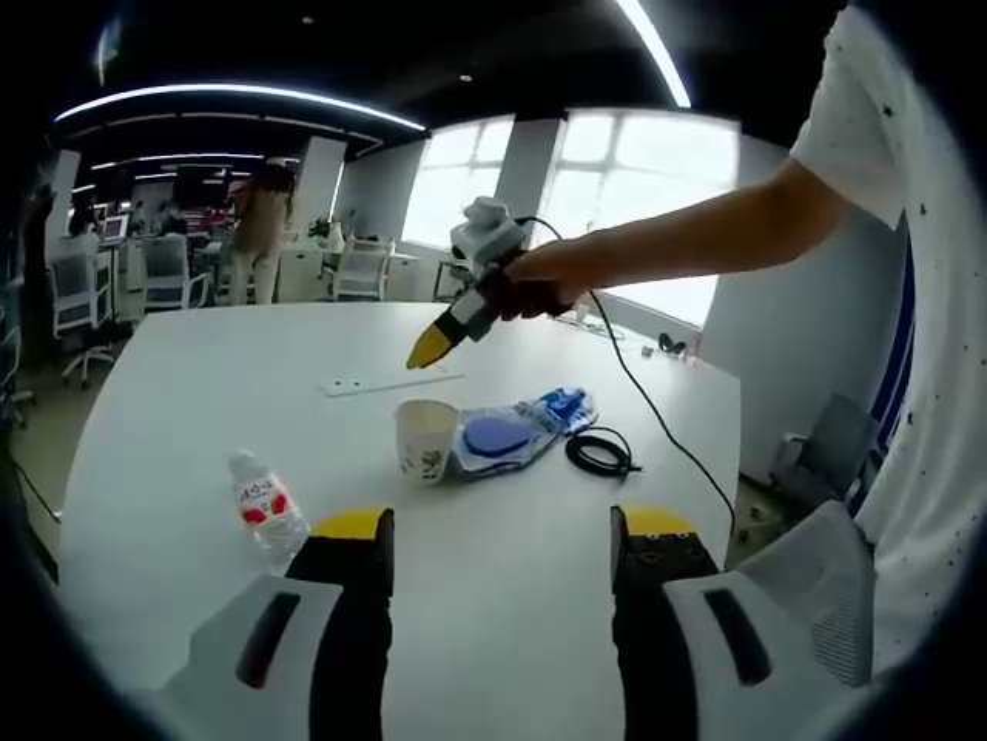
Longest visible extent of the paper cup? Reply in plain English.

0.096 m.

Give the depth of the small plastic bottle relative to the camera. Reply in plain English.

I'd say 0.184 m.

